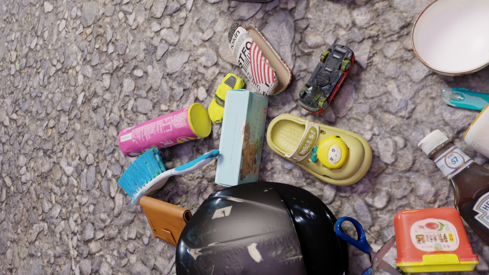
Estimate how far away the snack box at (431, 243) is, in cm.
46.9
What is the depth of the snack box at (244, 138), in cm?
64.1
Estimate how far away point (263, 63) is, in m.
0.627
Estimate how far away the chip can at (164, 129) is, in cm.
75.1
